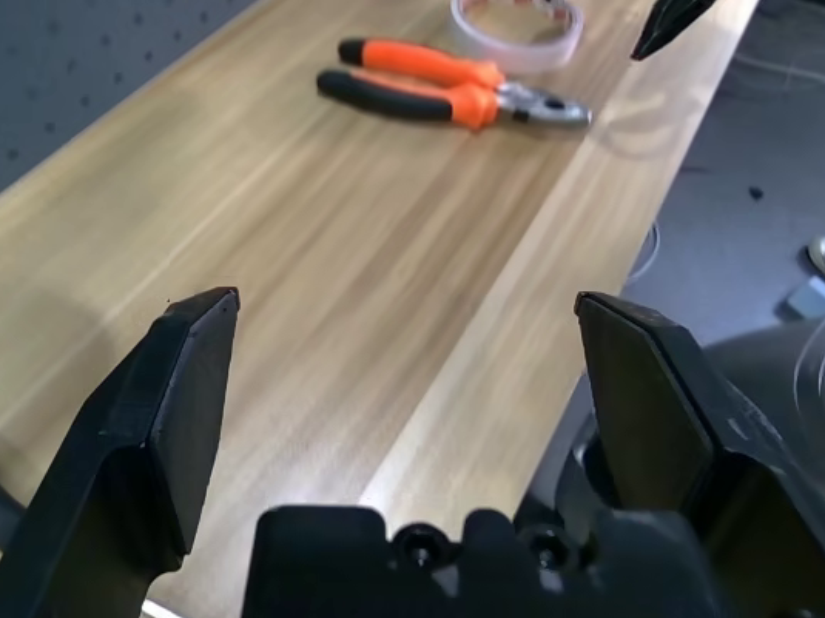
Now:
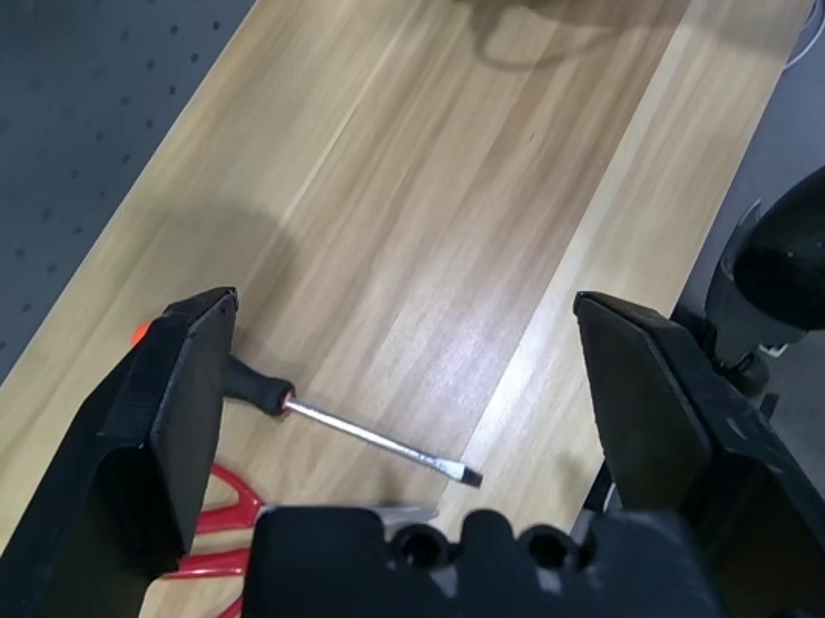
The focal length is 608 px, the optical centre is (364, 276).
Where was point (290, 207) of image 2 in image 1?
[118, 306]
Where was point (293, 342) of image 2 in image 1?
hidden
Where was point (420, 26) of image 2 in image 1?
[308, 143]
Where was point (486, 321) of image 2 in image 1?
[325, 467]
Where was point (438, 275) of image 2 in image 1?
[278, 405]
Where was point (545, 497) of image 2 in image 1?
out of view
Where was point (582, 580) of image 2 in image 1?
on the gripper
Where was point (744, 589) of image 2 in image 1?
on the gripper
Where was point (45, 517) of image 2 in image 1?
on the gripper
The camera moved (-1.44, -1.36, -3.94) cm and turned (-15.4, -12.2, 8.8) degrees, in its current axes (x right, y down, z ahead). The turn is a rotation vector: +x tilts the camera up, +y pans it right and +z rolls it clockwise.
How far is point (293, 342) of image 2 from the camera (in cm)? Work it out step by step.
Match in image 1: hidden, so can't triangulate
Estimated depth ≈ 30.3 cm
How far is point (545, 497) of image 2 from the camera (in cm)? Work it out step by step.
Match in image 1: out of view, so can't triangulate
Estimated depth ≈ 25.3 cm
